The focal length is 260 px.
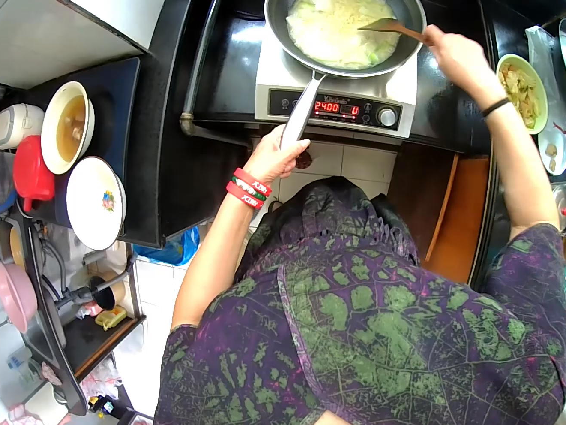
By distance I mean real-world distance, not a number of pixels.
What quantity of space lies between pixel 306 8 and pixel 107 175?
0.590 meters

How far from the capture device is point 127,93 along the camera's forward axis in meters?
0.476

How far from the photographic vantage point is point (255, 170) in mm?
361

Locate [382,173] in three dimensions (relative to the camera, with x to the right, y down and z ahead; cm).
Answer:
(50.7, -19.9, 127.5)

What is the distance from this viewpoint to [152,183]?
53.9cm

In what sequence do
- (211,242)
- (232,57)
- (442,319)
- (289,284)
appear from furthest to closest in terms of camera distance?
(232,57)
(211,242)
(289,284)
(442,319)

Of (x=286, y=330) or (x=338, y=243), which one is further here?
(x=338, y=243)

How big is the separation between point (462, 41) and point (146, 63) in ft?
2.095

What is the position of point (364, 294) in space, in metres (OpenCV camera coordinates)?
(0.065, 0.067, 0.197)

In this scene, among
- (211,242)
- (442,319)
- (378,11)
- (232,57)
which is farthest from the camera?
(232,57)

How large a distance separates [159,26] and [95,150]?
339mm

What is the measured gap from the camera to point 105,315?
1365 millimetres

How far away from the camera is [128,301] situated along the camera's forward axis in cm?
148.1

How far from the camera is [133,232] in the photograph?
1.852 feet

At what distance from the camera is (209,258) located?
1.167 ft

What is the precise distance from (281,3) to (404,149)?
909 mm

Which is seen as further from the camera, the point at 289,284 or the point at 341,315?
the point at 289,284

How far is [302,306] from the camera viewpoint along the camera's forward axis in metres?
0.206

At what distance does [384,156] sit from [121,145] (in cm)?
115.1

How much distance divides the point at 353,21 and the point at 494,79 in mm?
362

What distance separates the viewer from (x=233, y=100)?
2.125 ft

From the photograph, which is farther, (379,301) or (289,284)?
(289,284)

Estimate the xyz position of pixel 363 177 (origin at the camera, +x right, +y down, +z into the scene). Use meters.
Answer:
(0.409, -0.181, 1.297)
